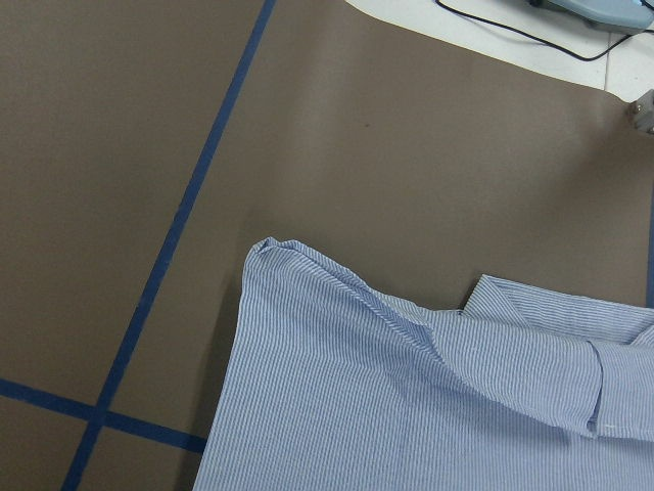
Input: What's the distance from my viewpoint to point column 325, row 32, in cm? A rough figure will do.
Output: 44 cm
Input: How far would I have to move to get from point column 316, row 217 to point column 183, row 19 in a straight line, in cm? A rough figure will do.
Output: 22 cm
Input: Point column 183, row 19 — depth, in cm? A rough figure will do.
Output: 42 cm
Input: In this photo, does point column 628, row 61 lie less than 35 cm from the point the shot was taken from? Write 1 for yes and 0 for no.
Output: 0
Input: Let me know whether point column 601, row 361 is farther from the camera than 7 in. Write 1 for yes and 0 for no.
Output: 1
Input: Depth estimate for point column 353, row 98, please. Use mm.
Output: 422 mm
